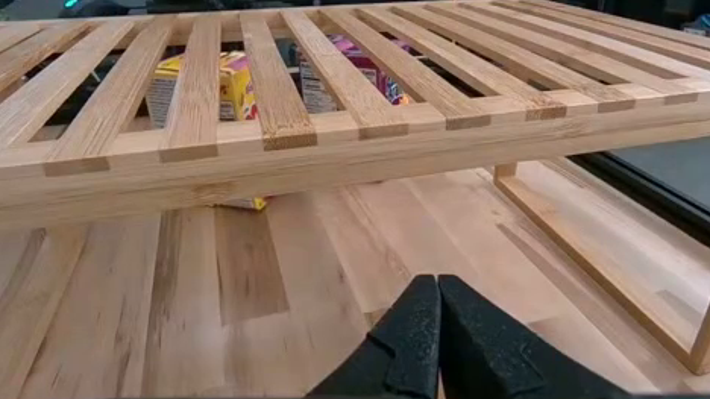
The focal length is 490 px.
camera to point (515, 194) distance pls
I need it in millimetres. Its depth is about 430 millimetres.
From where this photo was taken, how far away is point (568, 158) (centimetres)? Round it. The camera is 51 centimetres from point (568, 158).
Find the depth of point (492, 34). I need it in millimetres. 261 millimetres.
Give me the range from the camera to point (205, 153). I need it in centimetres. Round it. 14 centimetres from the camera.
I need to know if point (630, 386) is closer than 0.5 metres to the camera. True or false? true
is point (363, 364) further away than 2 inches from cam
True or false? true
